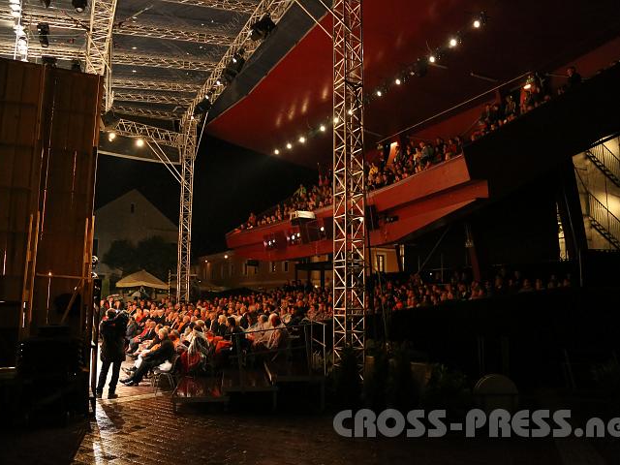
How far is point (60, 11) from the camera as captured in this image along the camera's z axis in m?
15.7

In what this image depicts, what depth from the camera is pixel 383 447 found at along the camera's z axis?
6447mm

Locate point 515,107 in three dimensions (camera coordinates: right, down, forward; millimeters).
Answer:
(5352, -3262, 13916)

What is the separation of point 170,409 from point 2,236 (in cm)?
411

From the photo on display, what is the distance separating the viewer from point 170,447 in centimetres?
624

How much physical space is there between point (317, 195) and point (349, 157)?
12.0 m

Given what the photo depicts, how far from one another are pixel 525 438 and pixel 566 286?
5.62 metres

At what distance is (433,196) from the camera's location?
15.4 metres

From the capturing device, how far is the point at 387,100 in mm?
19036

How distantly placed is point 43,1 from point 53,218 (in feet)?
21.8

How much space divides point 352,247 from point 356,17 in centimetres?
472

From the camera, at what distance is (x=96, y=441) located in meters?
6.50

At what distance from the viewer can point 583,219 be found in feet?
51.5

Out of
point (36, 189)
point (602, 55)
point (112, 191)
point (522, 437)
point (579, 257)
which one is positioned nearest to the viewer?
point (522, 437)

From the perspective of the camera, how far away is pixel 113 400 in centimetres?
921

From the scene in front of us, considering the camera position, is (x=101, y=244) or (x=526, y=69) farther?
(x=101, y=244)

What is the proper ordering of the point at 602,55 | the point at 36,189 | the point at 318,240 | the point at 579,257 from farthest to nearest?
1. the point at 318,240
2. the point at 602,55
3. the point at 579,257
4. the point at 36,189

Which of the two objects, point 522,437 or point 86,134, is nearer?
point 522,437

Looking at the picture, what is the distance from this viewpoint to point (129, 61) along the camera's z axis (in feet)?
60.7

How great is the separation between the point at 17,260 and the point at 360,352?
621 centimetres

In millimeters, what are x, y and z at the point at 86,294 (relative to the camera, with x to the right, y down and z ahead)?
(-3955, 1089, 9470)

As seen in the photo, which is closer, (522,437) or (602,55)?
(522,437)

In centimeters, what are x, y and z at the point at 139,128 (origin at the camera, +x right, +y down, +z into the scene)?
(-767, -467, 2399)
